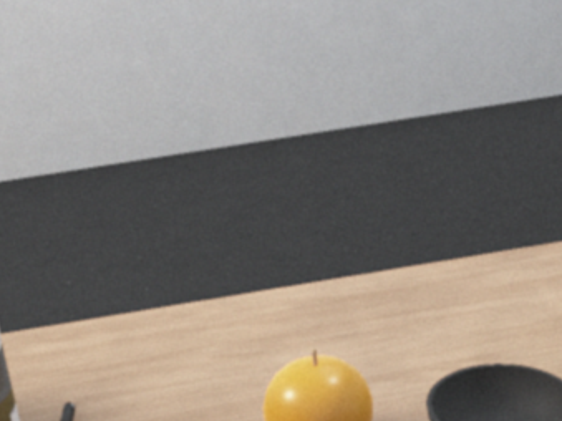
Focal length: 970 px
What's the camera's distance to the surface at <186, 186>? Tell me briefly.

Somewhere near 2.92 m.

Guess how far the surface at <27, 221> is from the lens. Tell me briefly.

The camera is 2.74 m from the surface at <27, 221>.

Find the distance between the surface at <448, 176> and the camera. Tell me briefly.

Roughly 2.84 m.

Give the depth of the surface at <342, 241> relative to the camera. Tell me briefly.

About 2.44 m from the camera.

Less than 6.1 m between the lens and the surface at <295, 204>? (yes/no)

yes

